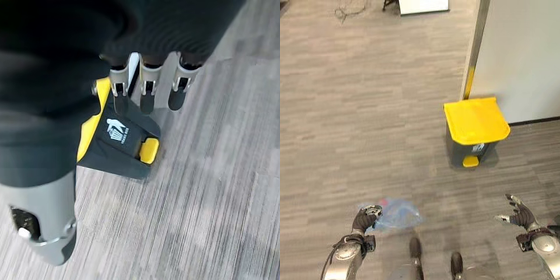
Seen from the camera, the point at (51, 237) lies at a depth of 7 cm.
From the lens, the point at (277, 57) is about 70 cm away.
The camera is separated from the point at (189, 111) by 79 cm.
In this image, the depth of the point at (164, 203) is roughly 71 cm.
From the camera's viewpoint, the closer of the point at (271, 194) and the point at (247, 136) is the point at (271, 194).
